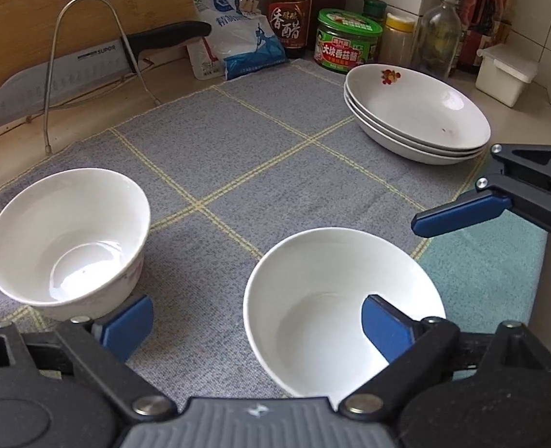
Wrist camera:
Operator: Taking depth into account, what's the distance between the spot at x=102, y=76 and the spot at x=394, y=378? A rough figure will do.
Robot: It comes to 41 cm.
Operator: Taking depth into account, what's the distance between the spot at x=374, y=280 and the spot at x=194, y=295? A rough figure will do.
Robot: It comes to 12 cm.
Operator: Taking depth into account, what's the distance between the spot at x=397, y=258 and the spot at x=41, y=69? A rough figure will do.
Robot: It comes to 37 cm.
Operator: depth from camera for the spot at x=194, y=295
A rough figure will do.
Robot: It's about 24 cm away.
